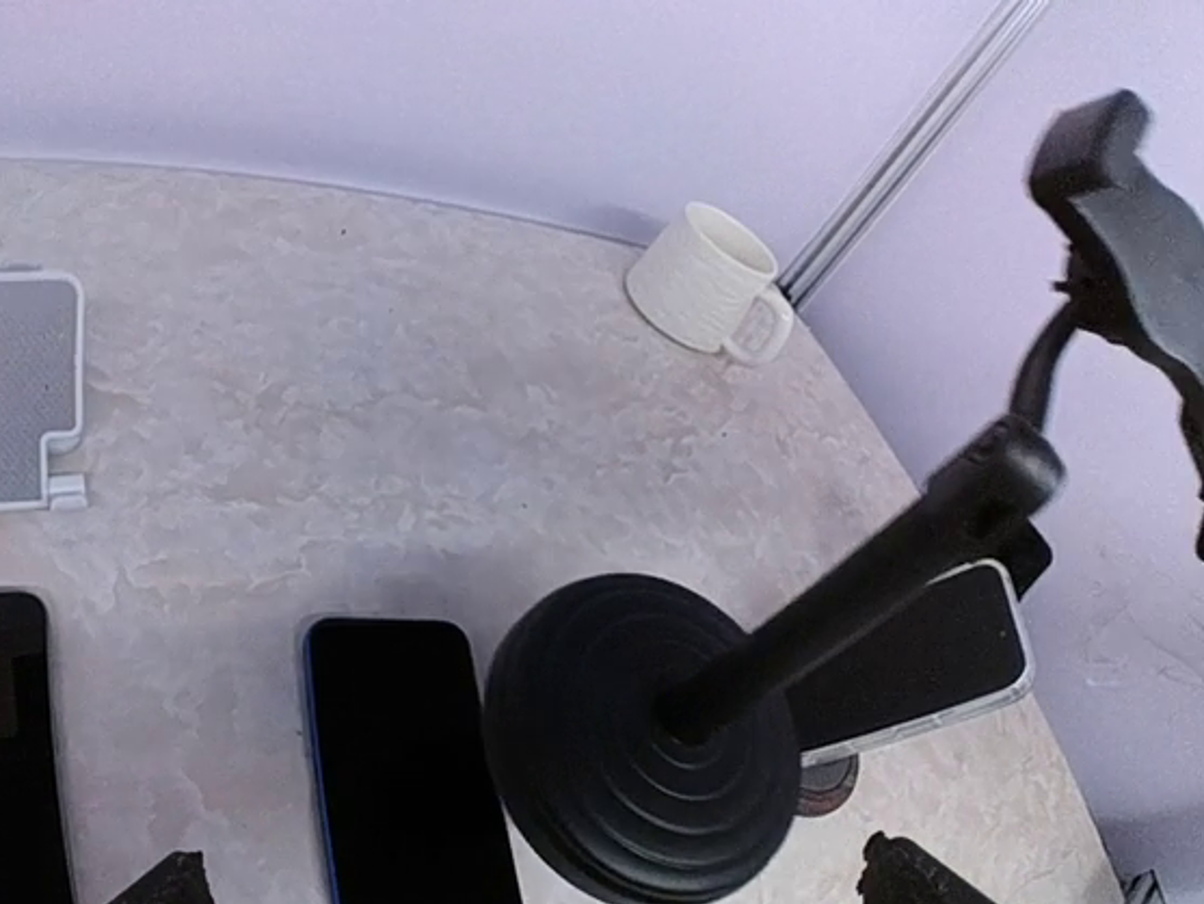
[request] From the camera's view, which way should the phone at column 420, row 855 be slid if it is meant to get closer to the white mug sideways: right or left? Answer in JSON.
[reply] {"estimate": "right"}
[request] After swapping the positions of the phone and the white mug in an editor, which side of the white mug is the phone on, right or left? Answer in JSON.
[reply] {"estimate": "right"}
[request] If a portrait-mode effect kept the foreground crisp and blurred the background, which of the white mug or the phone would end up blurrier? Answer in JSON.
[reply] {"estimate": "the white mug"}
